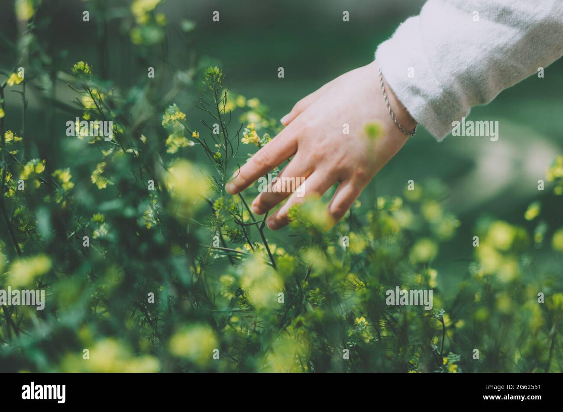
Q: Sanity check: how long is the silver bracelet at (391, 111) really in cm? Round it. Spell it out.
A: six centimetres
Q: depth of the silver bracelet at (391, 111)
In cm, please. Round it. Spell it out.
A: fifty-eight centimetres
